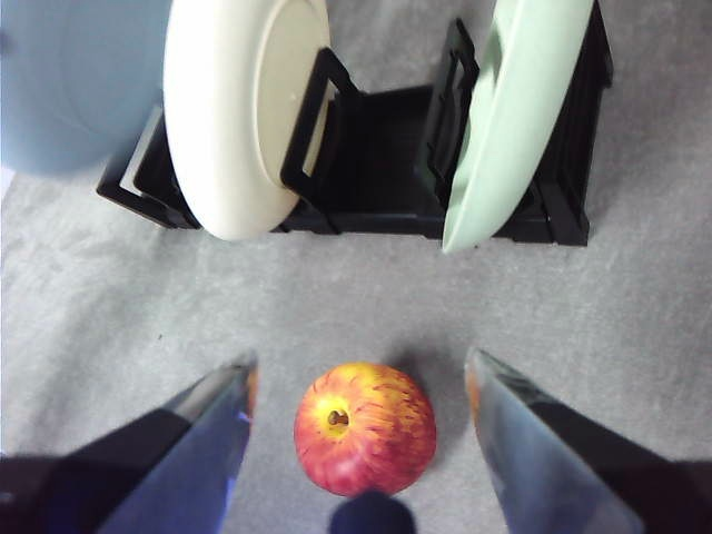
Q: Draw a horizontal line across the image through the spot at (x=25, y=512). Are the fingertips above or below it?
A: Above
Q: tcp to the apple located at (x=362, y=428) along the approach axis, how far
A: About 3.4 in
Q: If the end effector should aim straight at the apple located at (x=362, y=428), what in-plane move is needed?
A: Left: 0.0 in, down: 3.6 in
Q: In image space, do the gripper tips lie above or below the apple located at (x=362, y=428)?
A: Above
